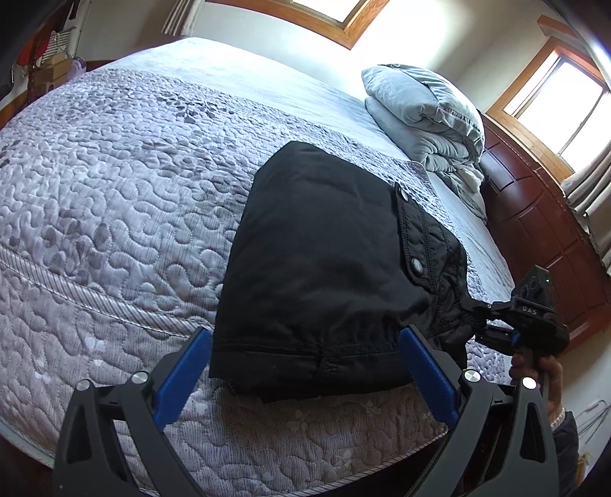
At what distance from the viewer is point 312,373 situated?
0.131m

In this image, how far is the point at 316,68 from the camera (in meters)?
1.446

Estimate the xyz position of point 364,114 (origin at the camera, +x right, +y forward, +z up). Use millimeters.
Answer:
(317, 1059, 790)

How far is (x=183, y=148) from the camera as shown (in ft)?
0.925

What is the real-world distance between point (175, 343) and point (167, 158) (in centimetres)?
23.9

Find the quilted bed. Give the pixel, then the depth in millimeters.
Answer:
[115, 199], 184 millimeters

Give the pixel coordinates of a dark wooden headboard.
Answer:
[542, 226]

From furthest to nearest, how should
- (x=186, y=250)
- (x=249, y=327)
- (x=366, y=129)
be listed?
(x=366, y=129) > (x=186, y=250) > (x=249, y=327)

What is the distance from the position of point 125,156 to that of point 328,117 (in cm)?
72.9

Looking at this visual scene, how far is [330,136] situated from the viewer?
23.78 inches

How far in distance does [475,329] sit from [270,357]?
258mm

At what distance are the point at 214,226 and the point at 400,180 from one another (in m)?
0.601

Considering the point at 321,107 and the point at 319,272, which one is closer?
the point at 319,272

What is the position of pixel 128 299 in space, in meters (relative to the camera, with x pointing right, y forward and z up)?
(-0.152, 0.157, -0.033)

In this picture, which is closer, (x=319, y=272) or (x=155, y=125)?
(x=319, y=272)

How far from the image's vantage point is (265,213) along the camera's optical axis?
0.574 feet

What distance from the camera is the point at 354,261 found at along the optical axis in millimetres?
169

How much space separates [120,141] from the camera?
0.226 meters

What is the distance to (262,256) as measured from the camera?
154mm
